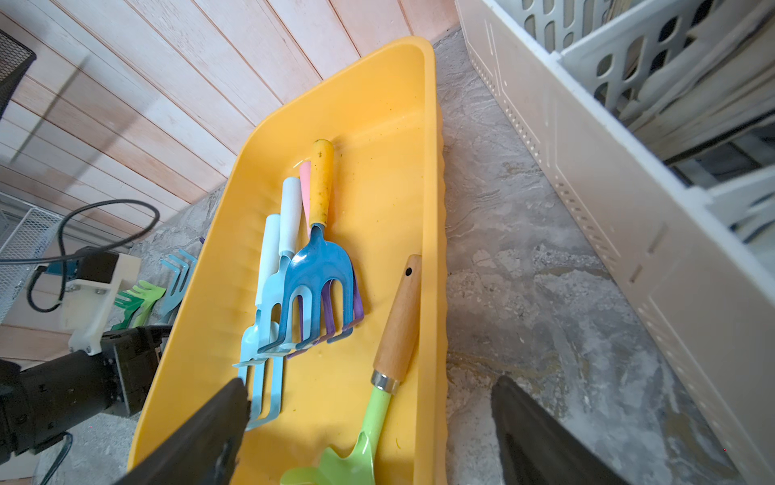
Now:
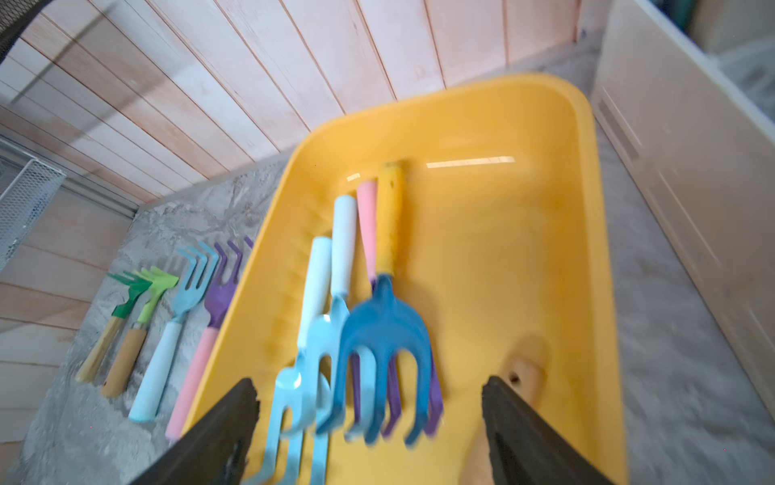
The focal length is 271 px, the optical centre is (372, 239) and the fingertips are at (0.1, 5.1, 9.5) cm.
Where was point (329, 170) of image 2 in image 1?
[276, 161]
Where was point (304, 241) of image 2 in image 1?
[260, 221]
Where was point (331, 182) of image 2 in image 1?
[280, 171]
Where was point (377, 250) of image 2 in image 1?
[311, 208]
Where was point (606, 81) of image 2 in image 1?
[468, 38]
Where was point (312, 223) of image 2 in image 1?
[266, 207]
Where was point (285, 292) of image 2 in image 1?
[245, 265]
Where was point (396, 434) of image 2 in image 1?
[331, 351]
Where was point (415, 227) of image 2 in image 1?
[344, 189]
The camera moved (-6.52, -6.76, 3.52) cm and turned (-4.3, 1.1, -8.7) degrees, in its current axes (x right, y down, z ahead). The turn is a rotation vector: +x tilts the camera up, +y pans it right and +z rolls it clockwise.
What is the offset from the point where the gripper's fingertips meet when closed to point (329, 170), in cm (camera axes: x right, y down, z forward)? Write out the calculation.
In image 1: (276, 161)
Lens distortion: small
Corrected for the turn = (276, 161) rotated by (4.3, -1.1, 8.7) degrees = (282, 123)
Disparity in x = 282 - 329 = -47 px
Pixels from centre = 282 - 372 = -90 px
Depth = (focal length × move right - pixels from centre × move ahead) / disparity = (271 × (-6.52) - (-90) × 3.52) / (-47) = (-1766.92 - (-316.8)) / (-47) = -1450.12 / (-47) = 30.9 cm
Right of the camera ≈ -4.9 cm
Down from the camera ≈ -7.3 cm
Offset = (right, down, depth) - fingertips = (-4.9, -7.3, 30.9) - (0.1, 5.1, 9.5) = (-5.0, -12.4, 21.4) cm
Would the fingertips close on that exact spot? no
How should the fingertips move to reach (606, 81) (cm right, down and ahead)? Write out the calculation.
In image 1: (468, 38)
Lens distortion: small
Corrected for the turn = (468, 38) rotated by (4.3, -1.1, 8.7) degrees = (500, 24)
Disparity in x = 500 - 606 = -106 px
Pixels from centre = 500 - 372 = 128 px
Depth = (focal length × move right - pixels from centre × move ahead) / disparity = (271 × (-6.52) - 128 × 3.52) / (-106) = (-1766.92 - 450.56) / (-106) = -2217.48 / (-106) = 20.9 cm
Right of the camera ≈ 18.2 cm
Down from the camera ≈ -11.4 cm
Offset = (right, down, depth) - fingertips = (18.2, -11.4, 20.9) - (0.1, 5.1, 9.5) = (18.1, -16.5, 11.4) cm
Would the fingertips close on that exact spot? no
